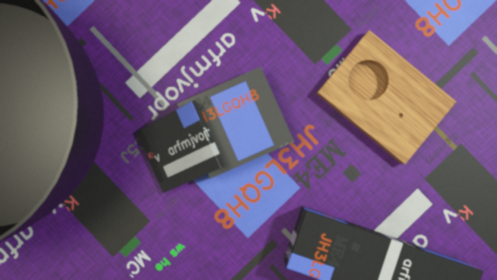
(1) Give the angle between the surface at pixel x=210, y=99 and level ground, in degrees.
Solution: 0 deg.
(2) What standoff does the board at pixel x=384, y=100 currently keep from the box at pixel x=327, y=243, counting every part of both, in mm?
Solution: 66 millimeters.
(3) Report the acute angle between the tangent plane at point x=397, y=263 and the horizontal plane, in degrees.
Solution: 0 deg.
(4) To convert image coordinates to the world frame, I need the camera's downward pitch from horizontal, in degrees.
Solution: 89 deg.
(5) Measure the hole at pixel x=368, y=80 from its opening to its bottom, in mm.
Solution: 15 millimeters.
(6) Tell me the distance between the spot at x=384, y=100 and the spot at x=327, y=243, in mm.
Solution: 139 millimeters.
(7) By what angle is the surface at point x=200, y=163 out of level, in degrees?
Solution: 36 deg.
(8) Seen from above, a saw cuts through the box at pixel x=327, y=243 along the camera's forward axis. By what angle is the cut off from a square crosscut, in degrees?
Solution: 19 deg.
